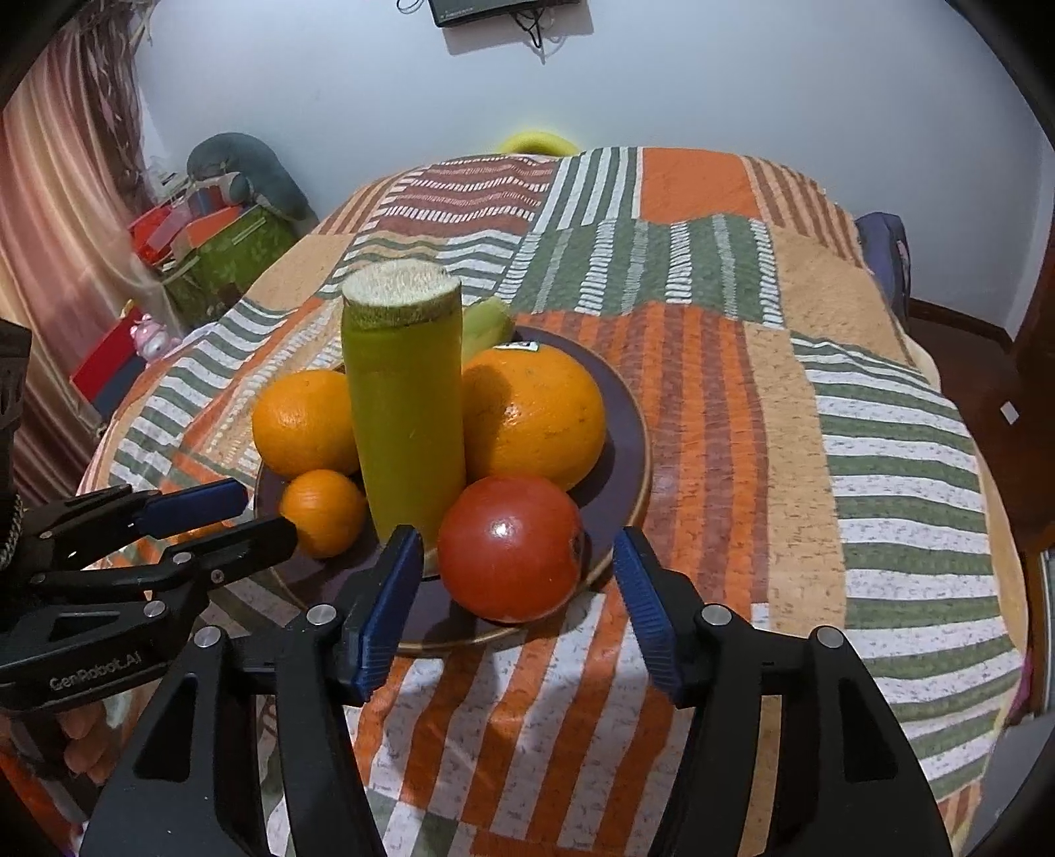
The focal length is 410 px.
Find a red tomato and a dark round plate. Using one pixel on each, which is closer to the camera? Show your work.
Red tomato: at (511, 536), depth ≈ 11.6 cm
Dark round plate: at (613, 495), depth ≈ 15.9 cm
Comparison: 11.6 < 15.9
Closer: red tomato
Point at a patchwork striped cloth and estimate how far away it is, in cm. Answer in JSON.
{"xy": [822, 489], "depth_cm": 14.4}
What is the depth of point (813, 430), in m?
0.164
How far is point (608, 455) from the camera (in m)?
0.173
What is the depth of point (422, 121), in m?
0.969
